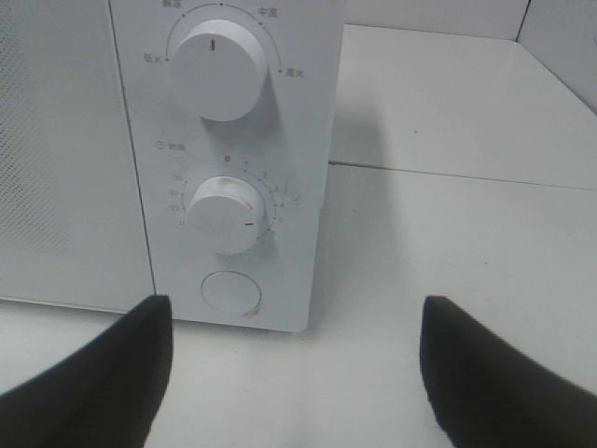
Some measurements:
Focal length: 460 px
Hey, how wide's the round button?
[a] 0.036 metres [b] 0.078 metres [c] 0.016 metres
[a] 0.036 metres

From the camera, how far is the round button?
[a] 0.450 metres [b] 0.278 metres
[b] 0.278 metres

